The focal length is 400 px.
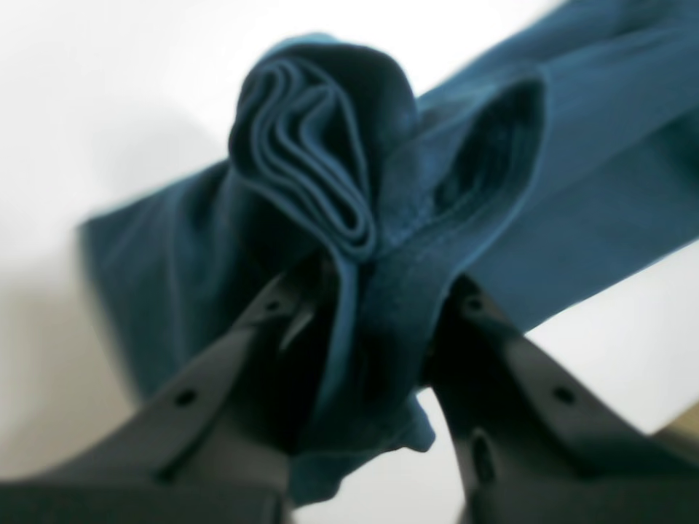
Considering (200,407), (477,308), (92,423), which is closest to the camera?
(200,407)

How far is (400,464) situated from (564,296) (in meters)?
0.11

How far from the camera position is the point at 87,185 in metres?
0.18

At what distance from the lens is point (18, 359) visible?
17.9 cm

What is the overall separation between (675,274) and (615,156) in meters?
0.08

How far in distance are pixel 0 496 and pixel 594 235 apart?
214 millimetres

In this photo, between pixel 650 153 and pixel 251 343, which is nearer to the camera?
pixel 251 343

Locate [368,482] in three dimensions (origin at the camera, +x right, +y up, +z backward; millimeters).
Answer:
(9, -104, -184)

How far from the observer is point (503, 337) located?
0.07m

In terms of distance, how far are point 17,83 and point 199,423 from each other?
20.5 cm

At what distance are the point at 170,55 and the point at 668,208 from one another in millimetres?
253

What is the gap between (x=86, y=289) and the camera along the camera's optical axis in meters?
0.18

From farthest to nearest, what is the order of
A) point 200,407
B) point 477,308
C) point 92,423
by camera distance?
point 92,423 > point 477,308 > point 200,407

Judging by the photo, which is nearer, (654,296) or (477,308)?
(477,308)

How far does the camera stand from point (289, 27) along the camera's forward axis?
0.19 m

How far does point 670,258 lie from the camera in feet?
0.66

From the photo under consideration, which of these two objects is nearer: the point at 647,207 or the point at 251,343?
the point at 251,343

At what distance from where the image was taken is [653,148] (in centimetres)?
18.7

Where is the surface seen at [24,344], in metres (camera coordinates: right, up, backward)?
(-0.139, -0.036, -0.179)

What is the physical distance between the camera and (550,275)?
0.596ft

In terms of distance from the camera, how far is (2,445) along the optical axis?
17.6 cm

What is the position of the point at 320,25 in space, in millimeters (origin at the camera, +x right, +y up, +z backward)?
(-14, 114, -193)
